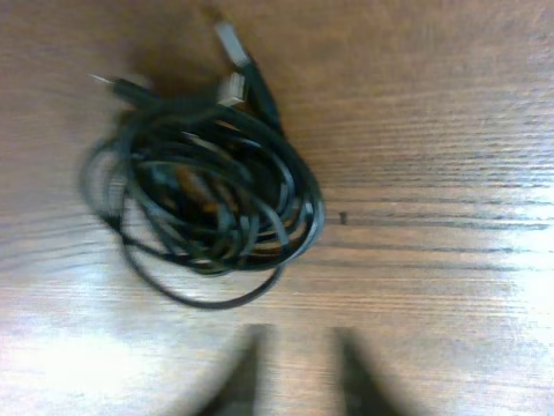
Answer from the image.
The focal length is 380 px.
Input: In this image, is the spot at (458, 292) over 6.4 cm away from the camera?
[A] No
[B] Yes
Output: B
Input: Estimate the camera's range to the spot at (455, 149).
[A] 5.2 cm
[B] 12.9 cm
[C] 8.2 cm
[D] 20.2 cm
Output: B
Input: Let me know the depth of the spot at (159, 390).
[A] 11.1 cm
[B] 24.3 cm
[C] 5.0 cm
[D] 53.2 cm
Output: B
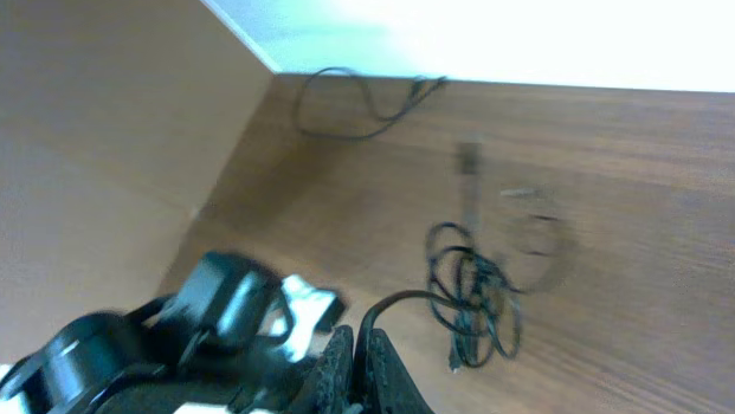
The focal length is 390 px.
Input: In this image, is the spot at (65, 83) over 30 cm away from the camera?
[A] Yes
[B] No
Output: A
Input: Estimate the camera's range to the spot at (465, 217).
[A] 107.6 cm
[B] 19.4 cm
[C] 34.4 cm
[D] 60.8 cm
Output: D
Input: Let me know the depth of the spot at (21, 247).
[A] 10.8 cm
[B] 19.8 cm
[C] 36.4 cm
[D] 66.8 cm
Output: D
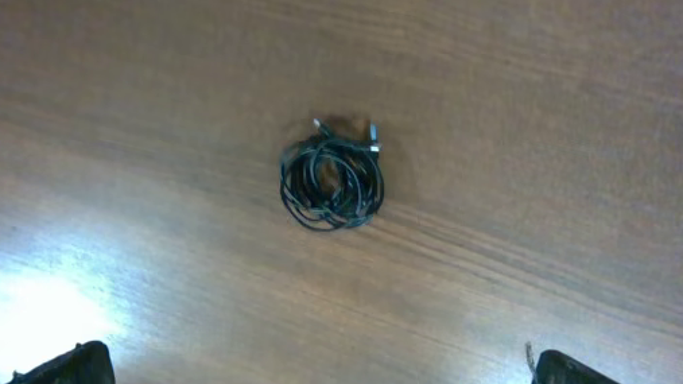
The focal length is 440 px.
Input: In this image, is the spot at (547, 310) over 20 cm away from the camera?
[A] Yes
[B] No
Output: A
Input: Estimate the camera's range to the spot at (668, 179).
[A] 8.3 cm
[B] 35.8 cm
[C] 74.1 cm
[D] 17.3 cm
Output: B
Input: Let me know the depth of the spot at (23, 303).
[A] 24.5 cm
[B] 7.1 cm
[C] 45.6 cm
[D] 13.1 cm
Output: C
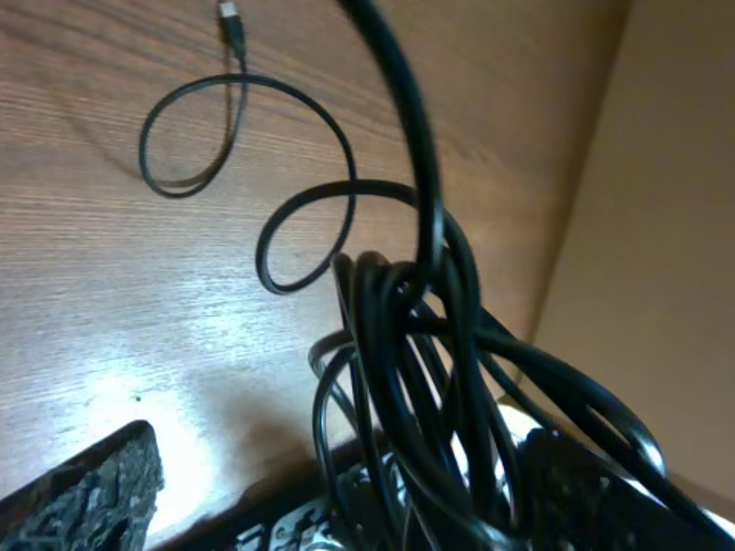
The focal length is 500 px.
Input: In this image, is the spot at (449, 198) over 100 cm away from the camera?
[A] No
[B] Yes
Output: A
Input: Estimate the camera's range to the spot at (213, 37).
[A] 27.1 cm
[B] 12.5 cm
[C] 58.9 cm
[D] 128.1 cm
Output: A
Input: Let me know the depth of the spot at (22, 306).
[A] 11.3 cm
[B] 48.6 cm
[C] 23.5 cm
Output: C
